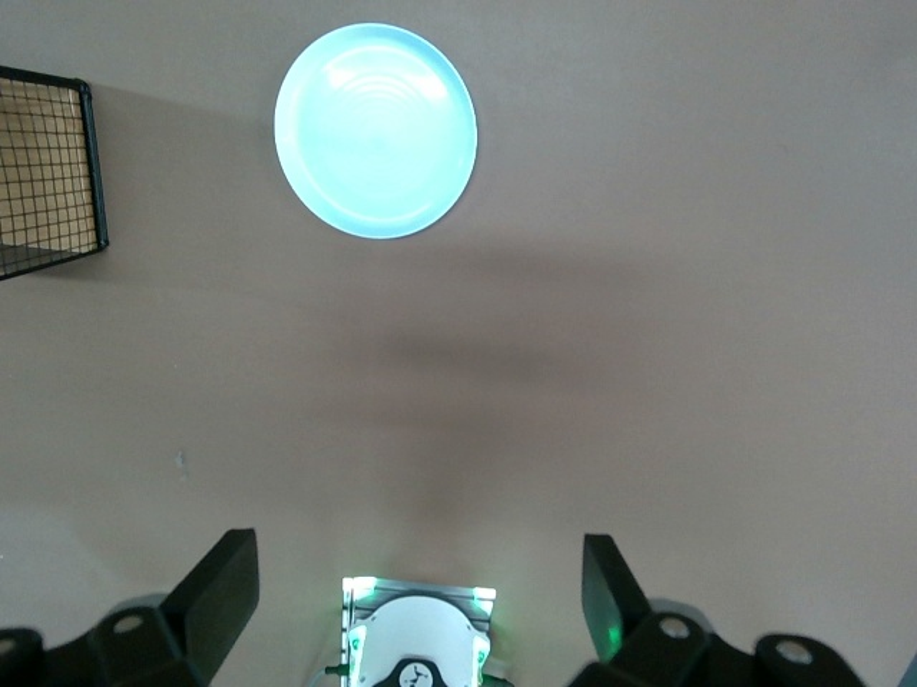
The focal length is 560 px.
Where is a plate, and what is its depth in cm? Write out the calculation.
Location: (374, 115)
Opposite edges: (275, 131), (476, 131)
Size in pixels = 476 − 275 = 201 px
Real size ≈ 18.6 cm
Distance = focal length × real size ÷ size in pixels = 560 × 18.6 ÷ 201 = 51.8 cm
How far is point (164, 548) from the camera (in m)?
0.70
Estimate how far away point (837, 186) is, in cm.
53.0
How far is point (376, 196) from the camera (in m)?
0.54
